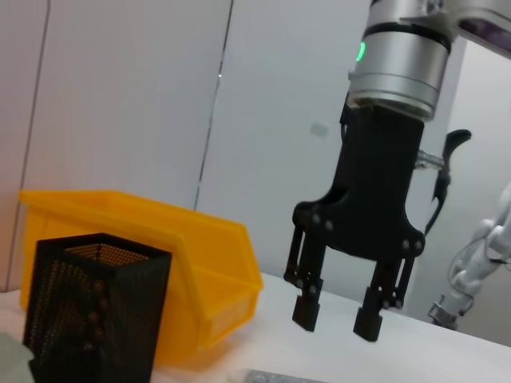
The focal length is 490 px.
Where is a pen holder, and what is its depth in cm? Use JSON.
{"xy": [89, 312], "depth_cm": 33.0}
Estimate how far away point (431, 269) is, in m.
2.432
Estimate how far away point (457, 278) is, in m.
1.846
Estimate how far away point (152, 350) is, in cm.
38.7
